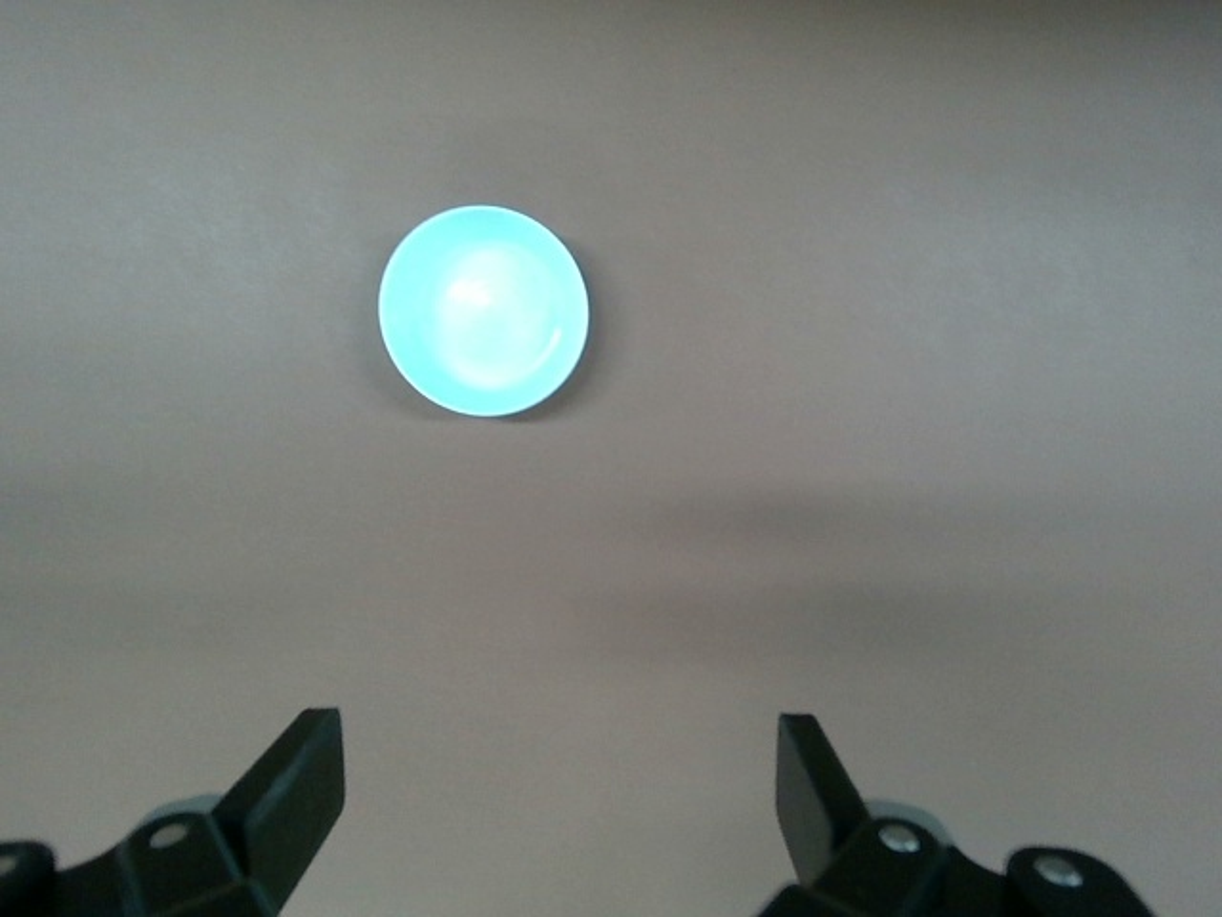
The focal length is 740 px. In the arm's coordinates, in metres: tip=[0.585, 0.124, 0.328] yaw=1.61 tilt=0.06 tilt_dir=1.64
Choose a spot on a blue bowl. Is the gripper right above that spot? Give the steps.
Blue bowl: at (482, 300)
Spot straight below the gripper: (566, 494)
Error right in the picture ≈ -0.050 m
Error up in the picture ≈ 0.126 m
Picture right, in the arm's axes = (cos(yaw), sin(yaw)) = (cos(1.61), sin(1.61)) = (-0.039, 0.999)
Picture up, in the arm's axes = (-sin(yaw), cos(yaw)) = (-0.999, -0.039)
Move = error right * picture right + error up * picture up = -0.050 * (-0.039, 0.999) + 0.126 * (-0.999, -0.039) = (-0.124, -0.055) m
Target = tip + move = (0.585, 0.124) + (-0.124, -0.055) = (0.461, 0.069) m
Length of the move = sqrt((-0.124)^2 + (-0.055)^2) = 0.136 m
Lined up (within 0.02 m)? 0.136 >= 0.02, so no
